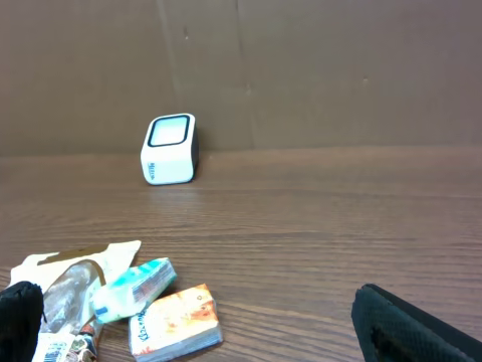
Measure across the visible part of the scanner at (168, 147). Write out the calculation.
Real size: about 13.2 cm
Edge pixels: (166, 115), (171, 184)
Size in pixels = sqrt((171 - 166)^2 + (184 - 115)^2) = 69 px
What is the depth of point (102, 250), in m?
0.427
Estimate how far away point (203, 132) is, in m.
0.665
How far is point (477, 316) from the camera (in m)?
0.259
